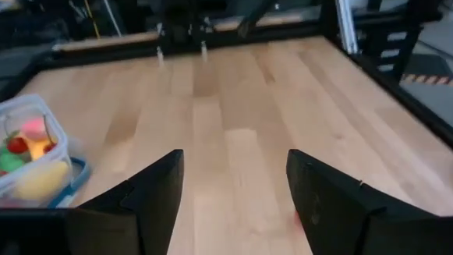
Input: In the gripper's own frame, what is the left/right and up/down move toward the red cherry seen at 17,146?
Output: You'd move 26.5 cm left and 9.1 cm down.
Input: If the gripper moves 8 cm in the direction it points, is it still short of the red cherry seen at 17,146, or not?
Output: yes
